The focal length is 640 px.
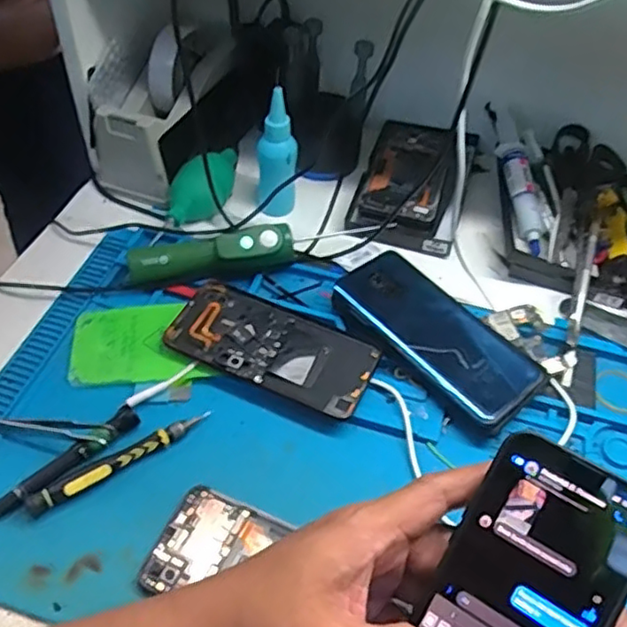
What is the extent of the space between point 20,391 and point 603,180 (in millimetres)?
556

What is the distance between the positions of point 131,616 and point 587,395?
360 mm

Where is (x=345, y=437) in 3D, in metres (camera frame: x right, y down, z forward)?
(0.023, 0.089, 0.459)

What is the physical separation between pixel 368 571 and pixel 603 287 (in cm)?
39.4

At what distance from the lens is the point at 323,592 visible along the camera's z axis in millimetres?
275

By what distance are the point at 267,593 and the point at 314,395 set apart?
0.673 ft

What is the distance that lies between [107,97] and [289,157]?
17.8 cm

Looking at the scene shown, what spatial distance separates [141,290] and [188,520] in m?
0.205

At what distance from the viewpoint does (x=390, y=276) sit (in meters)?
0.532

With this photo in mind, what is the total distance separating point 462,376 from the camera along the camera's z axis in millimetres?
471

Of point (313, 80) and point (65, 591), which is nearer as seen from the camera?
point (65, 591)

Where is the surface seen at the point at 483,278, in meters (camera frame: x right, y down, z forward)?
(0.151, -0.031, 0.570)

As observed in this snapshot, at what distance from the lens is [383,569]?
0.302 meters

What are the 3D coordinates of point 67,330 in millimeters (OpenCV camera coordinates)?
(-196, 14, 513)

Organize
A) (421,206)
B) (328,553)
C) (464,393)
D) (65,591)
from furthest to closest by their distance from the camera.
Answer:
1. (421,206)
2. (464,393)
3. (65,591)
4. (328,553)

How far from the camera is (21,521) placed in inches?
16.24

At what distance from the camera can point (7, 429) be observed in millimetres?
453

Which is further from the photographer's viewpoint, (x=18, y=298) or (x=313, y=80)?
(x=313, y=80)

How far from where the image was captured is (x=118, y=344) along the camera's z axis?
502mm

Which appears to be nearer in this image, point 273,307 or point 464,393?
point 464,393

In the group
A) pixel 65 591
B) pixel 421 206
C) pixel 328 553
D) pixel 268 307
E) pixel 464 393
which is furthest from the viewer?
pixel 421 206

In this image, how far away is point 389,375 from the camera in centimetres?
48.9

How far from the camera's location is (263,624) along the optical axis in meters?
0.269
